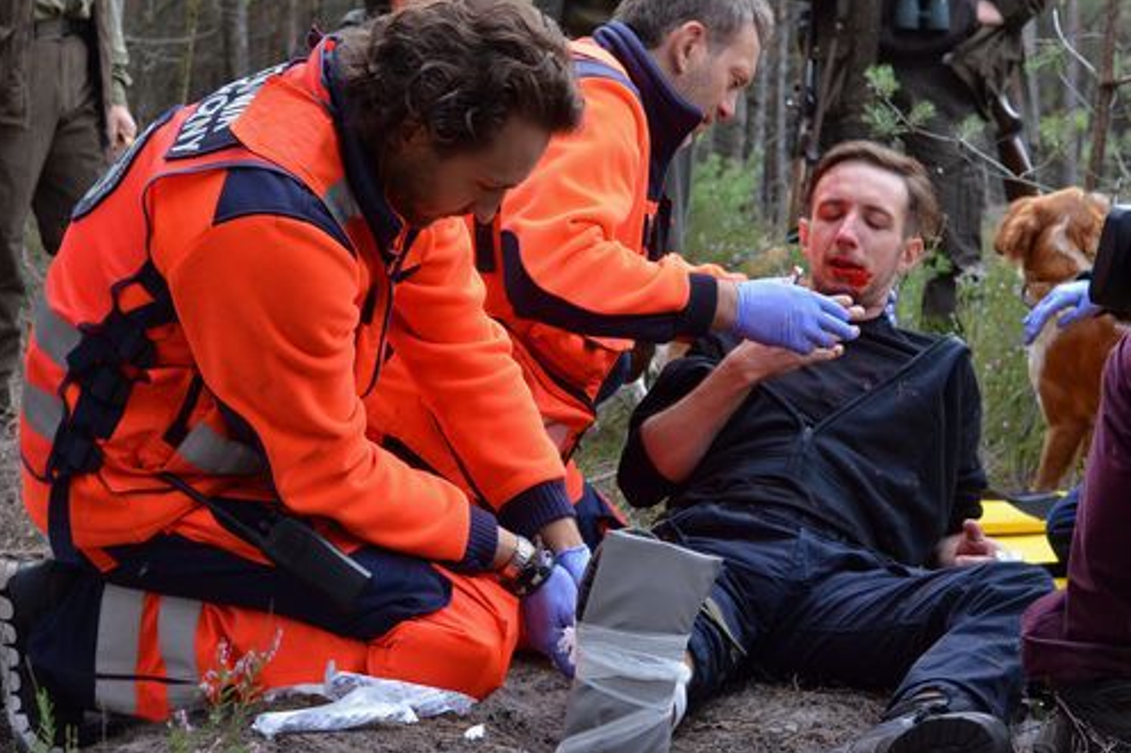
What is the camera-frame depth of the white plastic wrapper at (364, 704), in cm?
316.2
